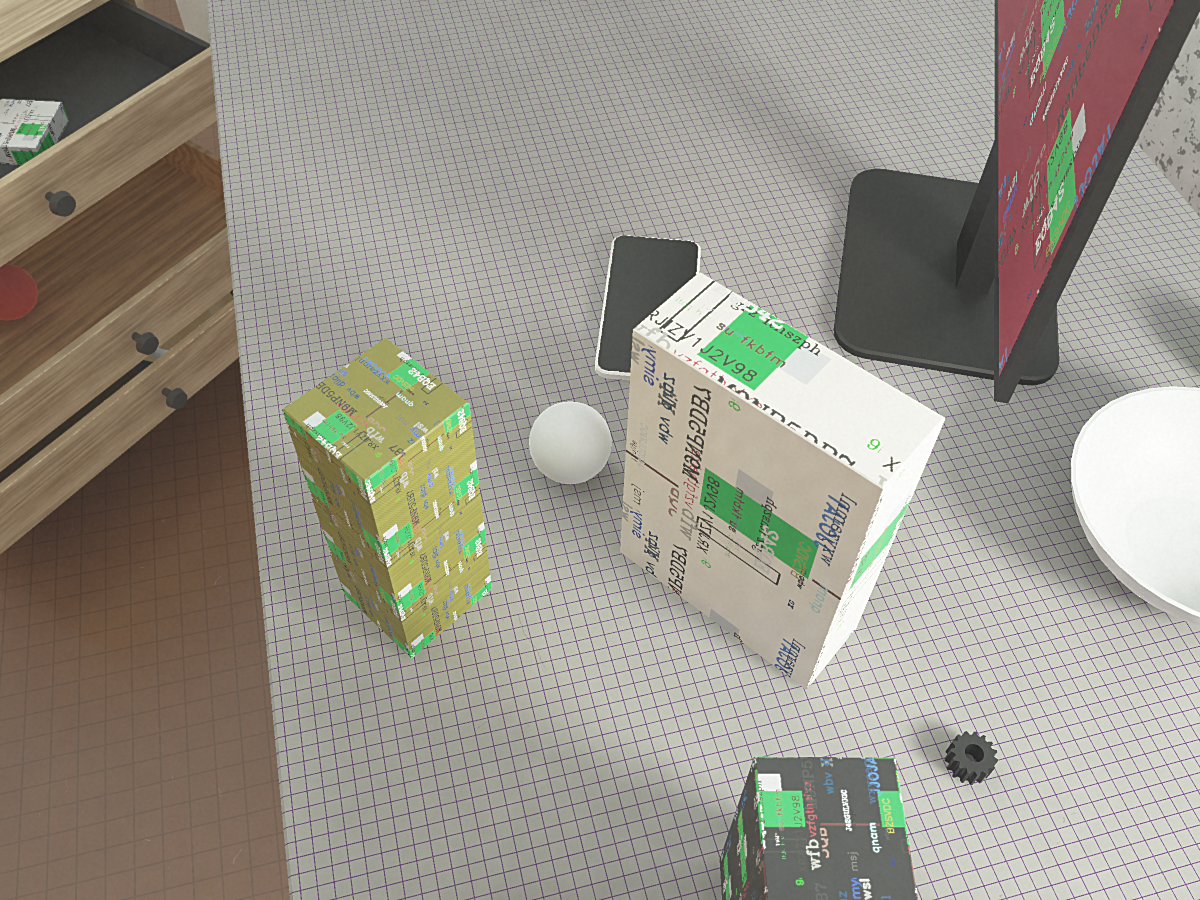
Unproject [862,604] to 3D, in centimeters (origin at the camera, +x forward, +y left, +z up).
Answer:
(68.2, -16.0, -9.4)

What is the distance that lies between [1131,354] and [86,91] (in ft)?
4.005

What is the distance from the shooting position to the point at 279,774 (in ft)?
2.163

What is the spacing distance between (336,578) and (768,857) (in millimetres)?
366

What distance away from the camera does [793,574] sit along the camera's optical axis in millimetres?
620

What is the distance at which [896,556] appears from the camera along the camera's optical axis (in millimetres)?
754

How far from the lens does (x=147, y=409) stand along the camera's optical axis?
1.411 m

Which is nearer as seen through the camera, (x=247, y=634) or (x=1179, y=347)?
(x=1179, y=347)

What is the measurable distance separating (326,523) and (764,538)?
25.1 cm

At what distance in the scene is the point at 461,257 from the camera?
91.8 cm

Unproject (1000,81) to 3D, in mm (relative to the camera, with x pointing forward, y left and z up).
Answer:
(804, -287, 264)

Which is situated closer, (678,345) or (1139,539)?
(678,345)

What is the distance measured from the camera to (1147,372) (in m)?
0.856

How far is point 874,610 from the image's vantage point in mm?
729

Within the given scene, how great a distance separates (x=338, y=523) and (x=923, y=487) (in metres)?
0.406

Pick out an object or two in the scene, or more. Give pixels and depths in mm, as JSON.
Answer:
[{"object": "monitor", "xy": [1044, 197], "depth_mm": 612}, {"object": "gear", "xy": [977, 752], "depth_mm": 665}]

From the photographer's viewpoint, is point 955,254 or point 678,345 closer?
point 678,345

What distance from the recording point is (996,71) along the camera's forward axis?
830 mm
